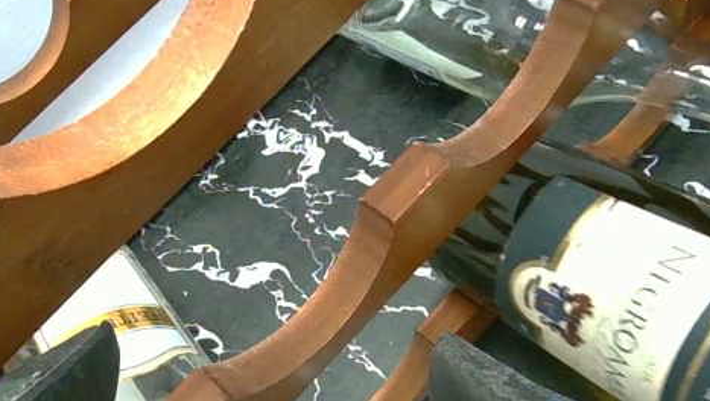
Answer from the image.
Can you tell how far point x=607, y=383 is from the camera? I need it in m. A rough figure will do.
0.23 metres

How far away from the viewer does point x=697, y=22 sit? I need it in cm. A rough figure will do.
34 centimetres

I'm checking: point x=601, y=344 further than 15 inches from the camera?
No

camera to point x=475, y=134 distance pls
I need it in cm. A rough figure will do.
23 centimetres

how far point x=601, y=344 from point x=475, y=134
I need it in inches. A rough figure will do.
3 inches

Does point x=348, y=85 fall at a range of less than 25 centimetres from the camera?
No

